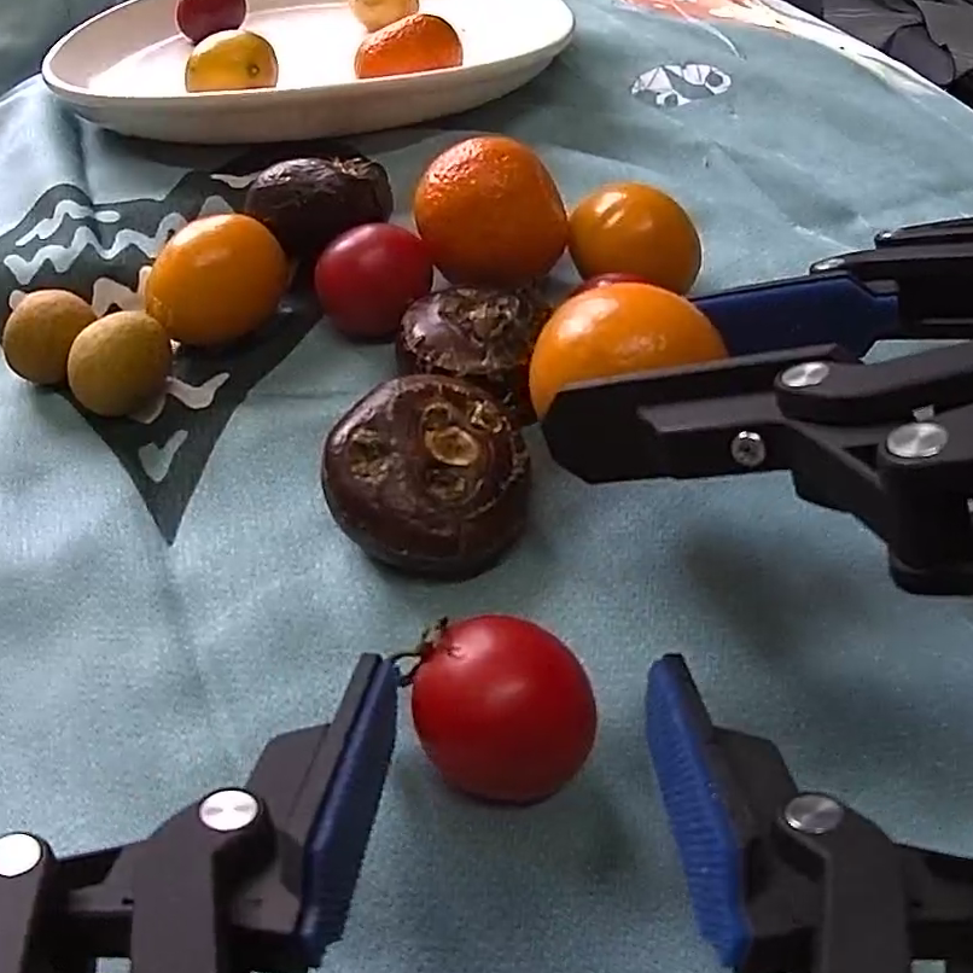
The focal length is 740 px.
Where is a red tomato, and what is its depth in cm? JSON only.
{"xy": [505, 724], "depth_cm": 10.9}
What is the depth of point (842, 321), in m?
0.139
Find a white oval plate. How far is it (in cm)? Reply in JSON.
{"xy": [518, 68], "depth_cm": 25.6}
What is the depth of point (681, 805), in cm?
9.5
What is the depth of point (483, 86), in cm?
25.2
